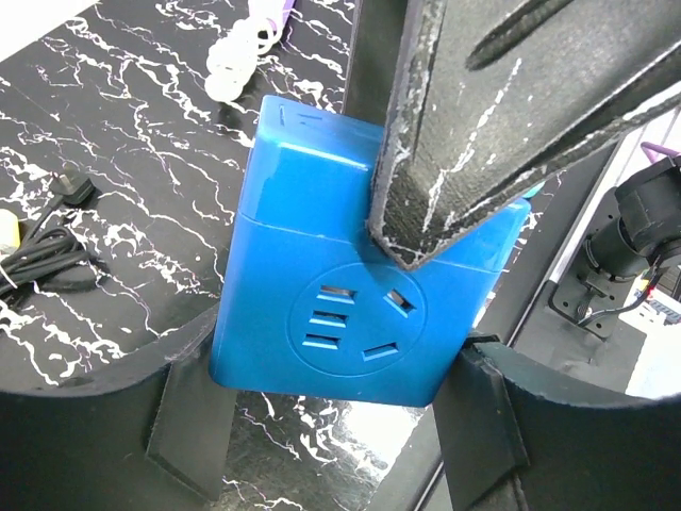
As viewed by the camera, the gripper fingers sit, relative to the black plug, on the right.
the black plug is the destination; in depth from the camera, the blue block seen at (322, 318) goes farther
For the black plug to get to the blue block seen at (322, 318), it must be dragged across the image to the right.
